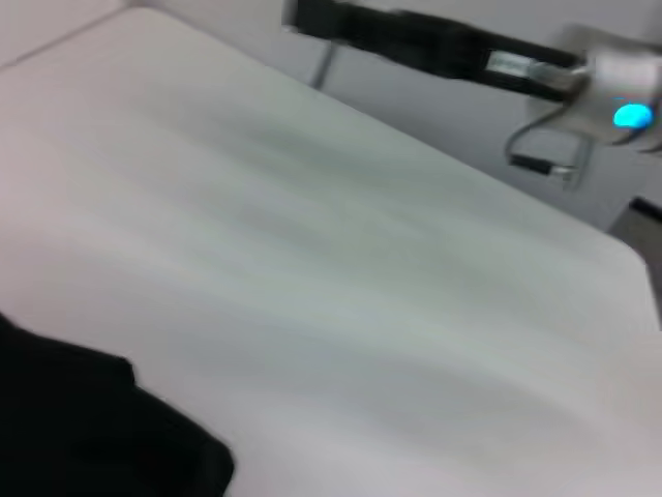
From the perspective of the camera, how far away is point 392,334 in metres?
0.42

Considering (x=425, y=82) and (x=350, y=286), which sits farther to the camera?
(x=425, y=82)

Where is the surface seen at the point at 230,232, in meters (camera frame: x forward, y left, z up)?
(0.440, 0.065, 0.014)

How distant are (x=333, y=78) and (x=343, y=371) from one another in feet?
1.16

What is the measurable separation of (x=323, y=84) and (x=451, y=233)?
0.21m

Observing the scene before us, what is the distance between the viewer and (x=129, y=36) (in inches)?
22.95

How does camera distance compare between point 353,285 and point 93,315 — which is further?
point 353,285

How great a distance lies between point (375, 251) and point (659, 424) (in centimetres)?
23.9

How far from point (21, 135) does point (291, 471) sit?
29.1 centimetres

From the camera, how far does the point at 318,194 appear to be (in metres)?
0.51

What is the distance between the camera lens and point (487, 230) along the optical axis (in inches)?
22.44

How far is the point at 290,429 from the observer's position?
0.34 m

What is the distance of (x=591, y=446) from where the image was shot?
41.6 centimetres

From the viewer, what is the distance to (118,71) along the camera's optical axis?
535 mm

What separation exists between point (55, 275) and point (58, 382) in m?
0.08

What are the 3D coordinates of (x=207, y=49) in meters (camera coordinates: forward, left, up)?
(0.622, 0.114, 0.200)

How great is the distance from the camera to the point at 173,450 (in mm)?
299

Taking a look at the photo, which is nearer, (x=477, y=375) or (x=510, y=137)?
(x=477, y=375)

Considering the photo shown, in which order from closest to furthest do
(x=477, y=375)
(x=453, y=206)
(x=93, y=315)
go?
(x=93, y=315), (x=477, y=375), (x=453, y=206)

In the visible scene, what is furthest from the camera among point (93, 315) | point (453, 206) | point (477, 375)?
point (453, 206)

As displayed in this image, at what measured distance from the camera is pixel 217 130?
525 millimetres

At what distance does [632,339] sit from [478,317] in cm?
15.1

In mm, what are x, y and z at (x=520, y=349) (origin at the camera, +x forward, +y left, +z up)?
(464, -144, -71)
